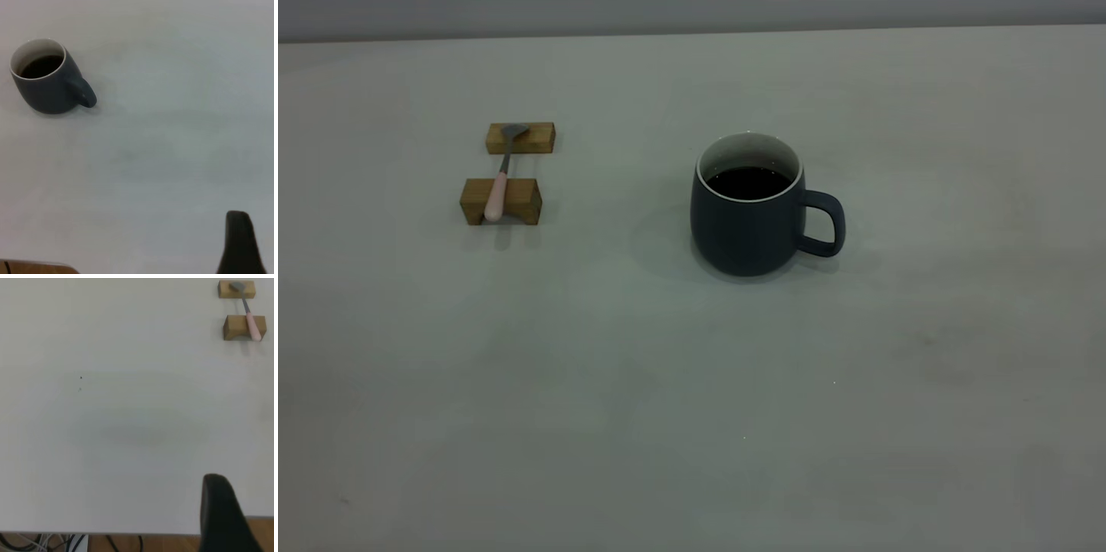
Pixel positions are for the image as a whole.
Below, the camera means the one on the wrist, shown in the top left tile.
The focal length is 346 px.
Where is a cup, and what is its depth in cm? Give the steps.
Pixel: (48, 91)
Edges: (23, 98), (76, 64)
Span in the image = sqrt((76 - 23)^2 + (98 - 64)^2) = 63 px
Actual span: about 9.7 cm
Distance from the camera = focal length * actual span / span in the image = 346 * 9.7 / 63 = 53.3 cm
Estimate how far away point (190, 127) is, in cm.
55.4
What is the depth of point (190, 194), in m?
0.497
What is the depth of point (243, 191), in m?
0.499
